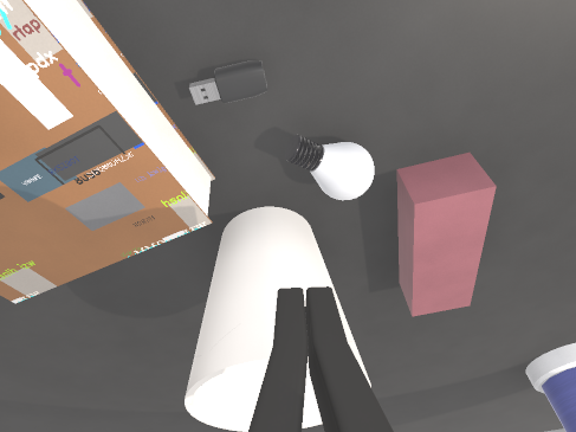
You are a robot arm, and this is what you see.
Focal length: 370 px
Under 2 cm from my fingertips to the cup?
no

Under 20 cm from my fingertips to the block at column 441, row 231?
yes

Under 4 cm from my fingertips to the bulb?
no

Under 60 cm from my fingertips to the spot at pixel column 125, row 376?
yes

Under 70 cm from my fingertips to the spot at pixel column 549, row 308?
yes

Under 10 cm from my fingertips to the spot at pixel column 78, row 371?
no

